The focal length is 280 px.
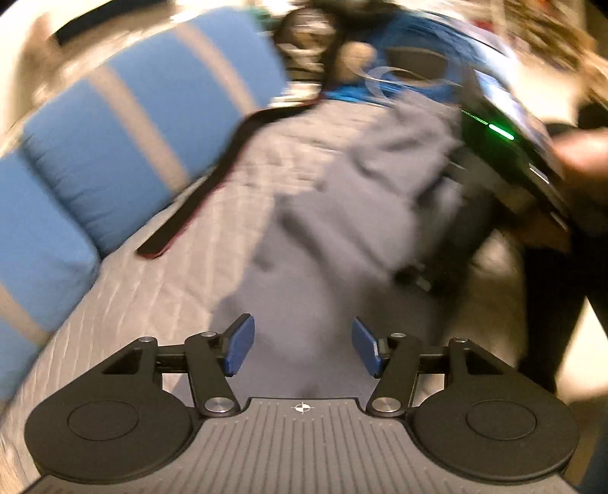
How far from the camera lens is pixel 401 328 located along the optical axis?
219mm

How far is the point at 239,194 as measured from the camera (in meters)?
0.44

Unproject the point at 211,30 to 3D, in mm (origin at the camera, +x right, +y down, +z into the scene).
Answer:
(-195, -471, 439)

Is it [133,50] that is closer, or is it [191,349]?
[191,349]

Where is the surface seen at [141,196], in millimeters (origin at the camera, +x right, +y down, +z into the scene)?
(-283, -98, 430)

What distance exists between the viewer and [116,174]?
388 mm

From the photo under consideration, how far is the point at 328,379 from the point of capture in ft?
0.66

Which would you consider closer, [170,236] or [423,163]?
[423,163]

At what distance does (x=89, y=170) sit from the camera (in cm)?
35.0

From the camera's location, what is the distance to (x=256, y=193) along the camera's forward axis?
429 mm

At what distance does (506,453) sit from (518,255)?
28.5 cm

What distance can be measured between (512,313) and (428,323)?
9.1cm

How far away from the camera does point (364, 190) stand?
317 millimetres

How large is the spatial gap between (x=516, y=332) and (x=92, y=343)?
1.663ft

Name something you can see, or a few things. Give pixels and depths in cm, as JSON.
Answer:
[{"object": "garment", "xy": [342, 198], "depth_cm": 30.3}]

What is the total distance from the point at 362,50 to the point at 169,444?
2.378 ft

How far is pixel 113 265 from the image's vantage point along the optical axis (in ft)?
1.30

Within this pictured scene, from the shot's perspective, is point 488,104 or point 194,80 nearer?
point 488,104
